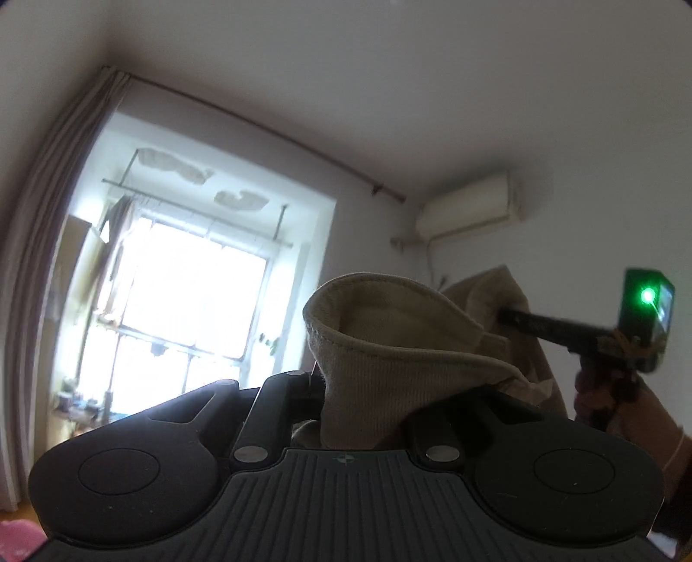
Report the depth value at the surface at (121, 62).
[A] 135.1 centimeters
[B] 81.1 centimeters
A
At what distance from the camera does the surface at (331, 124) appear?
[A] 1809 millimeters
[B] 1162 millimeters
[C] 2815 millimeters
A
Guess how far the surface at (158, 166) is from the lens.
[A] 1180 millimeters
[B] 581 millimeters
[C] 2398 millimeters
C
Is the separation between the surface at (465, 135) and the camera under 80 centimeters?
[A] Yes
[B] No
B
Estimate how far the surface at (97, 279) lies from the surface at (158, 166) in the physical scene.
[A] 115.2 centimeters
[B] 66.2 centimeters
A
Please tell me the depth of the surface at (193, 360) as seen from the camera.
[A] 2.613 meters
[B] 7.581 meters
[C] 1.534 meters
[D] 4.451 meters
A
